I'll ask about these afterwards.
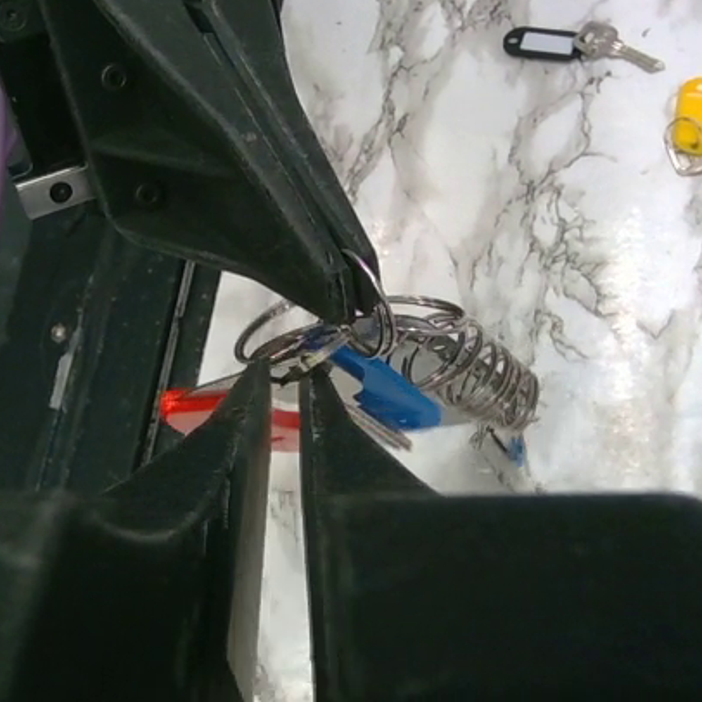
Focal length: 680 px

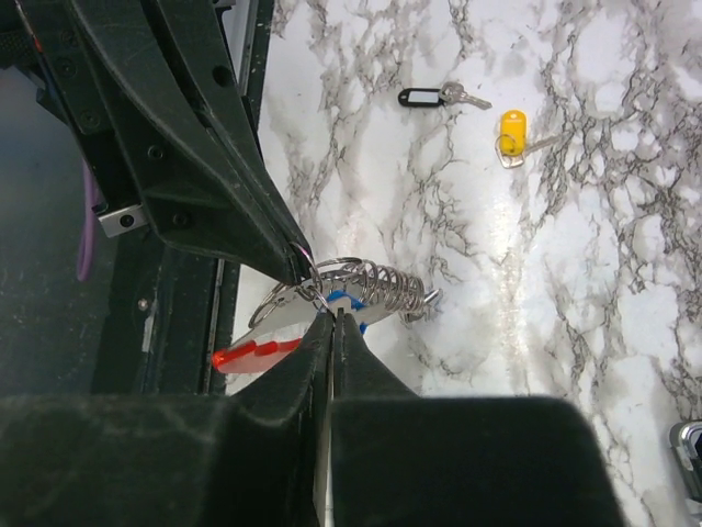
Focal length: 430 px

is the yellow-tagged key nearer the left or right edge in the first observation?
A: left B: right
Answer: B: right
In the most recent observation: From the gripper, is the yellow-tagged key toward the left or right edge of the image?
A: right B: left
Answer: A: right
